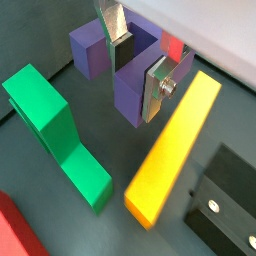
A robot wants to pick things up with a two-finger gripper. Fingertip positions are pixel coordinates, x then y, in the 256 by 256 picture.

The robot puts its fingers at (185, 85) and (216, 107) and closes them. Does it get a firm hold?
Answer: No

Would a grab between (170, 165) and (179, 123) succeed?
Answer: No

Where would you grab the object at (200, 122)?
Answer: [[158, 128], [193, 158]]

